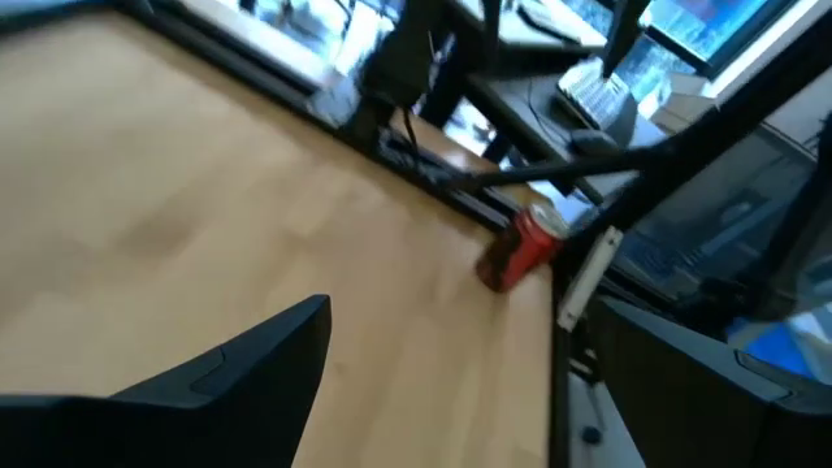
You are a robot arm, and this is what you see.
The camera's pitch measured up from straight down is 48°.
